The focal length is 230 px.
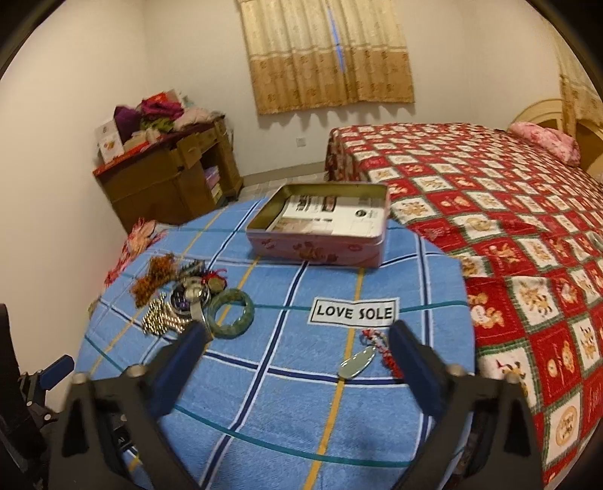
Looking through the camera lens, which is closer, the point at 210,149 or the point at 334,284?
the point at 334,284

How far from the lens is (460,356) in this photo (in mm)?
159

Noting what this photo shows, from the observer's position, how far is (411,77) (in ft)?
4.760

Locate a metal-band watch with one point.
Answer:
[194,298]

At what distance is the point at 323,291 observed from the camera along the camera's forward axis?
0.274 m

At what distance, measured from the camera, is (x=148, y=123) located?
1092mm

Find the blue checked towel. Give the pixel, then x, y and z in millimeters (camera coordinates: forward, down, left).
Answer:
(294, 415), at (167, 136, 0)

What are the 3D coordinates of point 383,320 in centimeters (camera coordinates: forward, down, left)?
(22.5, 6.6, -9.4)

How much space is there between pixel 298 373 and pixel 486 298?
0.242 meters

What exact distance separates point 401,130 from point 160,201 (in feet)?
4.511

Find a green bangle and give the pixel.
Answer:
(231, 311)

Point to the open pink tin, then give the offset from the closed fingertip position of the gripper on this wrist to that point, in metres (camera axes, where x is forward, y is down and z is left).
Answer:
(320, 234), offset (0.153, -0.065, -0.031)

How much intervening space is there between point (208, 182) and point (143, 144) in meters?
0.595

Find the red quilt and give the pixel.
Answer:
[509,234]

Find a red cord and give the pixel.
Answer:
(392, 363)

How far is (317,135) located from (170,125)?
1.340 meters

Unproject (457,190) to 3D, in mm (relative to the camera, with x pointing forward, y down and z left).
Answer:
(404, -149, -360)

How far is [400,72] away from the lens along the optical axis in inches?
56.66

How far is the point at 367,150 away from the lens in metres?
0.731

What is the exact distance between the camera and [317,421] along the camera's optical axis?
0.158m

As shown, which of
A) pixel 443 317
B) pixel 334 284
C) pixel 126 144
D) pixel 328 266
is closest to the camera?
pixel 443 317

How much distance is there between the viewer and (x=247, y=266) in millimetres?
344

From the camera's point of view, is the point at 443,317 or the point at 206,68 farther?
the point at 206,68
